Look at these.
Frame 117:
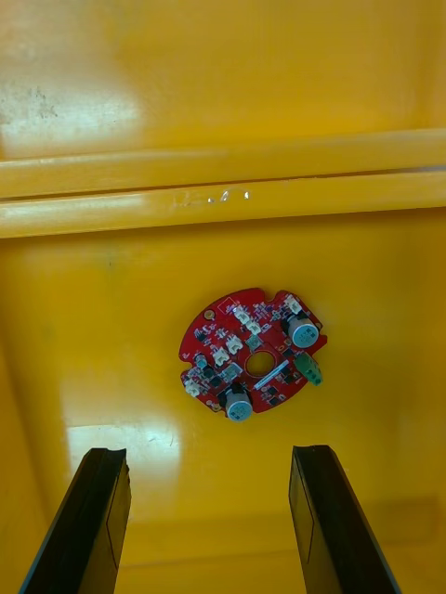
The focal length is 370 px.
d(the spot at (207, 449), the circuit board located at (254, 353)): 8.6 centimeters
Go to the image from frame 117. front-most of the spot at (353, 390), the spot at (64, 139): The spot at (64, 139)
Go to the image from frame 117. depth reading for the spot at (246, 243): 21.9 centimeters
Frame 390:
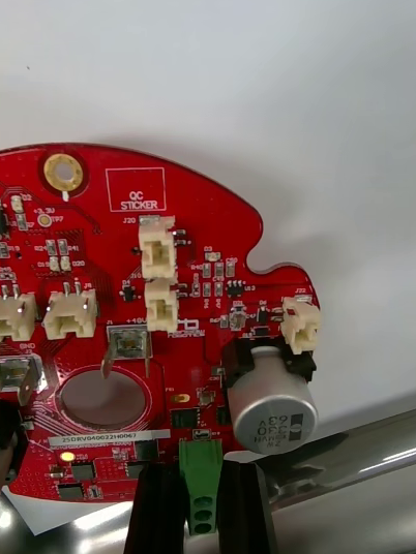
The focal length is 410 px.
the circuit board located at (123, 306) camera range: 8.1 centimeters
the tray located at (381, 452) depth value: 11.9 centimeters
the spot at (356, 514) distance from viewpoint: 11.2 centimeters
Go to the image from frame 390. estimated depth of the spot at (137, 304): 8.1 centimeters
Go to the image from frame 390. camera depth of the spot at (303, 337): 8.4 centimeters
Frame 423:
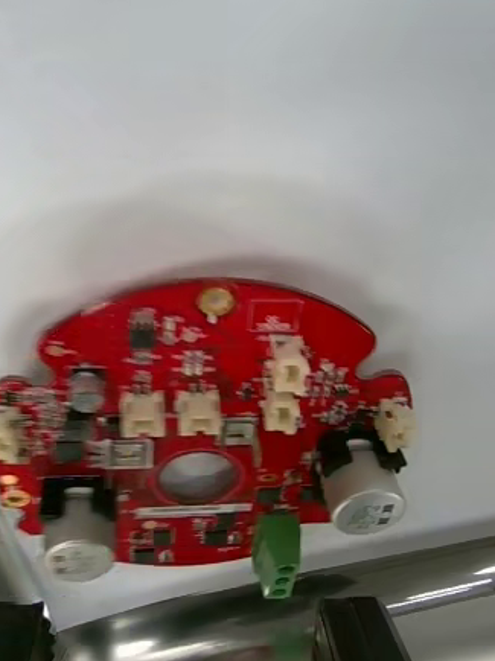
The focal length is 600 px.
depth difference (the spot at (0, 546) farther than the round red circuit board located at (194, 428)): 2.6 centimeters
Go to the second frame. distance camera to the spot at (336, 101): 8.1 centimeters
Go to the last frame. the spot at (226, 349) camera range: 11.5 centimeters
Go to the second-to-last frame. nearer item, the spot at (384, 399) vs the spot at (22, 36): The spot at (22, 36)
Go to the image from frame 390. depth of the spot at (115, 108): 7.7 centimeters
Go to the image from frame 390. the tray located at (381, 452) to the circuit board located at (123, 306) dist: 9.1 centimeters
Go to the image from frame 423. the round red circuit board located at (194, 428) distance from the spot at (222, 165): 5.1 centimeters
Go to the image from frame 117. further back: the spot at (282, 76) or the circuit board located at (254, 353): The circuit board located at (254, 353)
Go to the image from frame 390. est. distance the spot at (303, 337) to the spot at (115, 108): 5.9 centimeters
